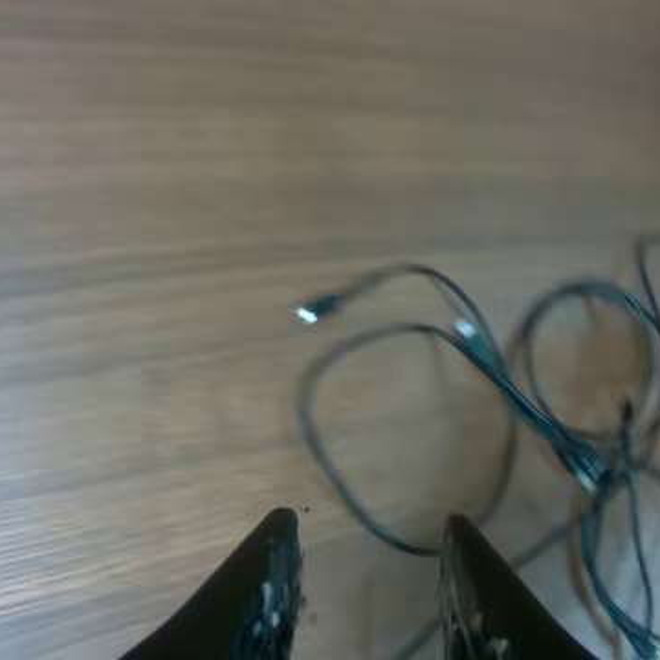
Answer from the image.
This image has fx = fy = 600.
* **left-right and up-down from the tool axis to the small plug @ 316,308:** 3.4 centimeters left / 6.6 centimeters down.
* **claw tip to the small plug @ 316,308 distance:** 25.1 centimeters.
